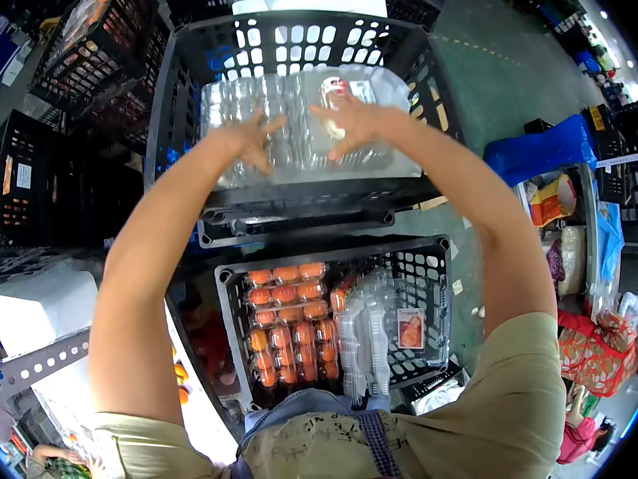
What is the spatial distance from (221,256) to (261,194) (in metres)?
1.041

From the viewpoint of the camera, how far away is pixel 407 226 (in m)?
1.483

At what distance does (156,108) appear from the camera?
0.254 m

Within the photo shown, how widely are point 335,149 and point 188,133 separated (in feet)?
0.875

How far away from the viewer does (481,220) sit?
20.9cm

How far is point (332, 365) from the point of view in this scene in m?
0.501

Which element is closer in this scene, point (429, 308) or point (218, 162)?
point (218, 162)

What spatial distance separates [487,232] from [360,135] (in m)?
0.231

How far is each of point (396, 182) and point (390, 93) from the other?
0.281 meters

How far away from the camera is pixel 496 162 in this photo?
3.986 ft

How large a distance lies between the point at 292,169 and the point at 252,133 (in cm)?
14.2

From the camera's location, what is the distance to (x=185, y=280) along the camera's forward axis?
36.57 inches

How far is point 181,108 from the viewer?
33.1cm

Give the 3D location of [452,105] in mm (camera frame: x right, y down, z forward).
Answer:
(224, -218, 319)

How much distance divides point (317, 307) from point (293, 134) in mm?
346

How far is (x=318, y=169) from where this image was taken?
17.10 inches

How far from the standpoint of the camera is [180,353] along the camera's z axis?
418 millimetres

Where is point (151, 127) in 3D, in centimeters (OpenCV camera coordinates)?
(-22.7, -15.5, 25.4)

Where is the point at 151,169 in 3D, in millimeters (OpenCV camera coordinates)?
(-213, -91, 253)
